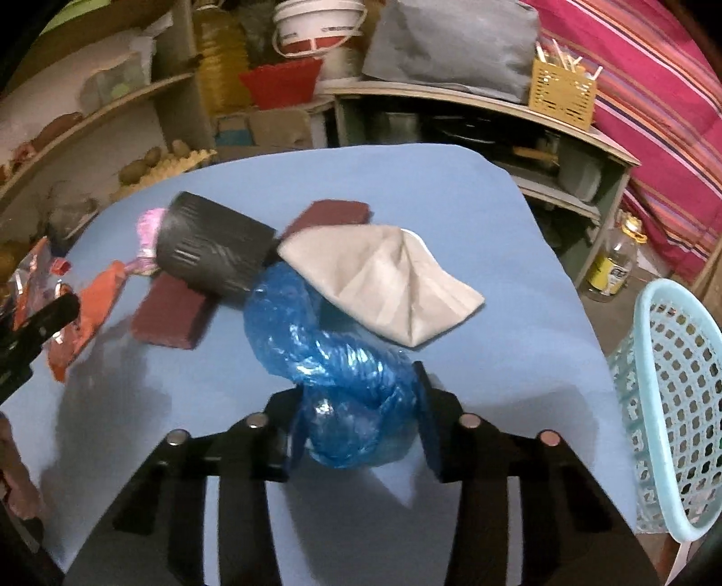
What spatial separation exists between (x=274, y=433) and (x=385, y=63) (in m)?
0.897

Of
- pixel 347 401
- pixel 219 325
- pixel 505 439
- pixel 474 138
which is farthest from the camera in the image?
pixel 474 138

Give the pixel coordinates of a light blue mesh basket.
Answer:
[668,397]

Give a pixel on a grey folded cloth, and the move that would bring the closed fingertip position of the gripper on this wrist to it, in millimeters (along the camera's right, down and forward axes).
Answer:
(384, 280), offset (11, -45, 21)

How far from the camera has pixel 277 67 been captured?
1.578ft

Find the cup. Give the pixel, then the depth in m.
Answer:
[212,253], 0.140 m

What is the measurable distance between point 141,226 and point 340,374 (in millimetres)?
248

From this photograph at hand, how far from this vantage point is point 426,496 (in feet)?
0.319

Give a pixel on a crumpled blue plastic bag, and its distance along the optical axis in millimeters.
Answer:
(330, 356), 105 millimeters

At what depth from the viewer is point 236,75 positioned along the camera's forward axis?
604 millimetres

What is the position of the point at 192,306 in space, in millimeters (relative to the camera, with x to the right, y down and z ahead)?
(-115, 8, 164)

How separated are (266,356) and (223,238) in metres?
0.078

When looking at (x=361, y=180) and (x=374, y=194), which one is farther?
(x=361, y=180)

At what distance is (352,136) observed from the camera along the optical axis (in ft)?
2.162

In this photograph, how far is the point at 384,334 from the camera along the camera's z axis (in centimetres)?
14.6

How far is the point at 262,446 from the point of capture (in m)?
0.067

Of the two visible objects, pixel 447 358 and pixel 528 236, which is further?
pixel 528 236

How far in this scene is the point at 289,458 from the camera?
66mm

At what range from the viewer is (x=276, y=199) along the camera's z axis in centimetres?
26.9

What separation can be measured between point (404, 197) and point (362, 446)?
226mm

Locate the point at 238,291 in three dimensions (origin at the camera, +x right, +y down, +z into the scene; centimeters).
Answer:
(-6.9, -0.2, 14.4)
